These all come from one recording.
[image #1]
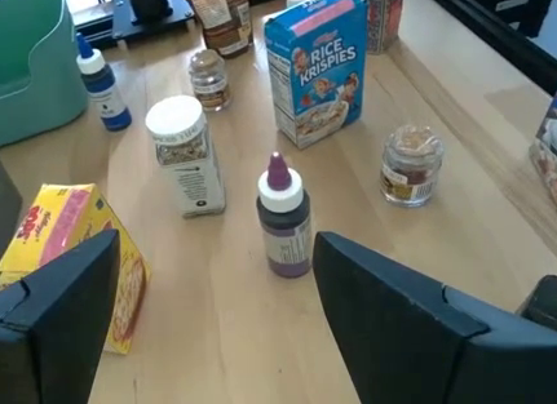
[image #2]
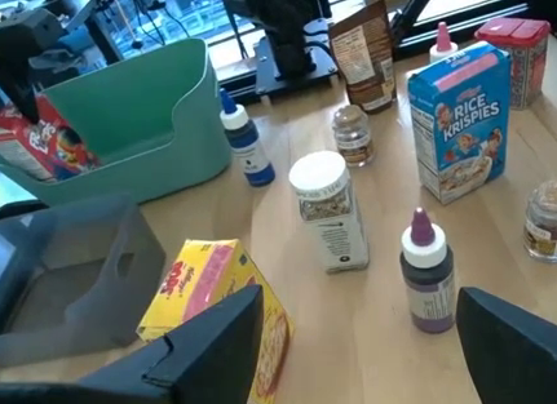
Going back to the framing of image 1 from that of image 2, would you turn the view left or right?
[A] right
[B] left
A
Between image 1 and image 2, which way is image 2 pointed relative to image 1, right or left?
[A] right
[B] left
B
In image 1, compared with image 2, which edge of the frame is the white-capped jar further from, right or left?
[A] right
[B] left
A
